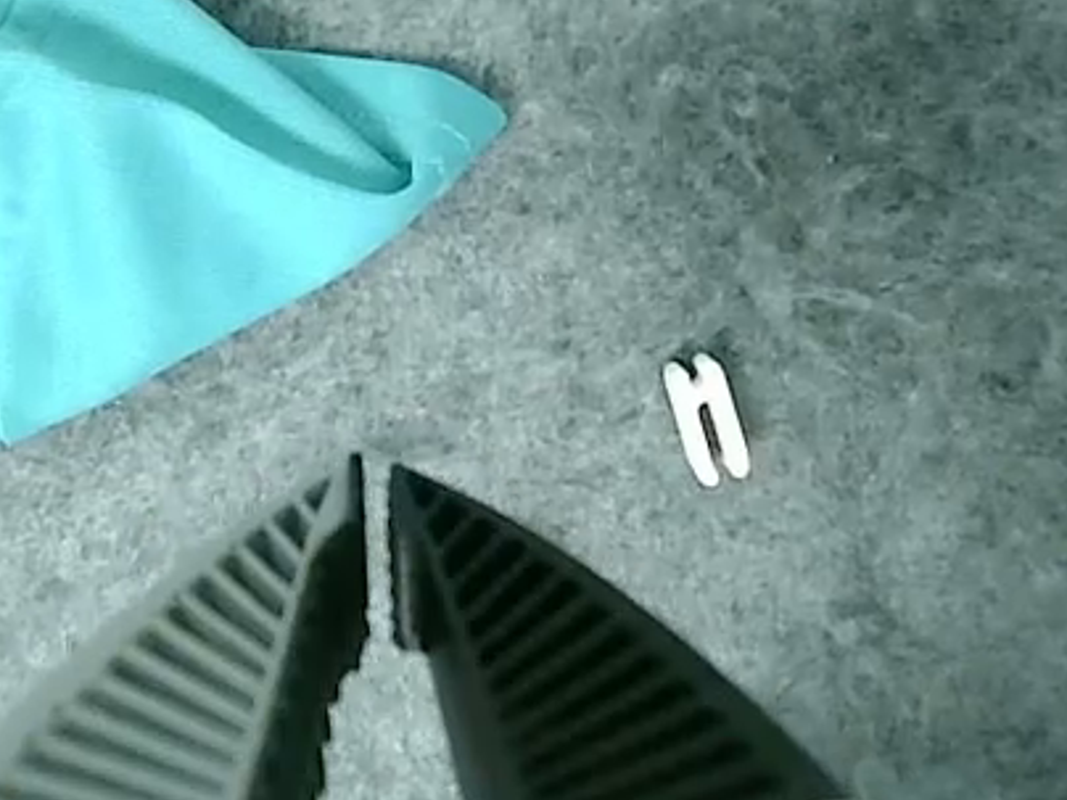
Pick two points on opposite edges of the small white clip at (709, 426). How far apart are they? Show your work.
Physical span: about 1.9 cm
Endpoints: (689, 360), (724, 471)
Span in the image = sqrt((724 - 689)^2 + (471 - 360)^2) = 116 px
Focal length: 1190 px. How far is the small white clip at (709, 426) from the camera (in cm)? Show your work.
Depth = focal length * physical span / span in the image = 1190 * 1.9 / 116 = 19.5 cm
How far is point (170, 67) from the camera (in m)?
0.186
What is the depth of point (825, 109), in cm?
19.2
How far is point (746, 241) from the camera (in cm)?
19.5
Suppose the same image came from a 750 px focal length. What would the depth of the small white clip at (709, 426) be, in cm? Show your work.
Depth = focal length * physical span / span in the image = 750 * 1.9 / 116 = 12.3 cm
